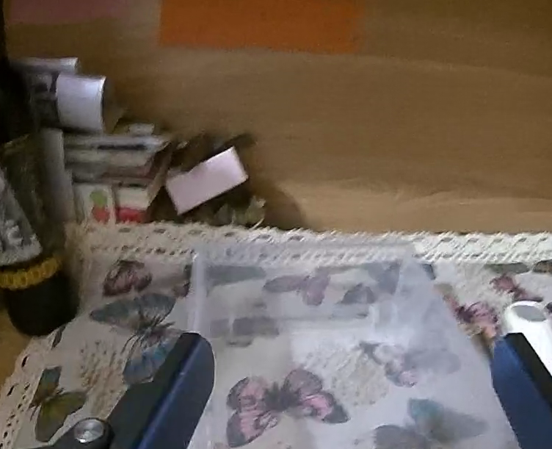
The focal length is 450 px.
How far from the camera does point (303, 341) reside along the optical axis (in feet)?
1.12

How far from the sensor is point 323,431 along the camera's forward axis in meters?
0.26

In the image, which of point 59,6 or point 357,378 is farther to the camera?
point 59,6

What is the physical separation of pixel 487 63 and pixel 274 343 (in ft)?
1.24

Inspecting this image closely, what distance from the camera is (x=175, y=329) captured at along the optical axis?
0.35 metres

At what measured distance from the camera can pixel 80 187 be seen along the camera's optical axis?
367 mm

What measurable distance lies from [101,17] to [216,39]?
127mm

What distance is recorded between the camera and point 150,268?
0.40 metres

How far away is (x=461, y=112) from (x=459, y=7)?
0.12 metres

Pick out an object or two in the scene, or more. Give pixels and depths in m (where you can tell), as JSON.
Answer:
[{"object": "clear plastic bin", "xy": [345, 408]}, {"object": "dark wine bottle", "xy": [5, 187], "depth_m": 0.285}]

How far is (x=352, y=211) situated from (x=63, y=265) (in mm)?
323

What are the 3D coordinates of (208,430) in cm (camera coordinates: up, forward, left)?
(-12.8, 26.2, 4.6)

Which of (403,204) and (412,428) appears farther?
(403,204)

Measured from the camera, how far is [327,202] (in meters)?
0.51

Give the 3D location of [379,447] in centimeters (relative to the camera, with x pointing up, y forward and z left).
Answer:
(-13.9, 25.0, -6.0)

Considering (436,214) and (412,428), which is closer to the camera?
(412,428)

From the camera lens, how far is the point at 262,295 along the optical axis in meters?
0.35

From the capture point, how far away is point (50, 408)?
0.875 feet
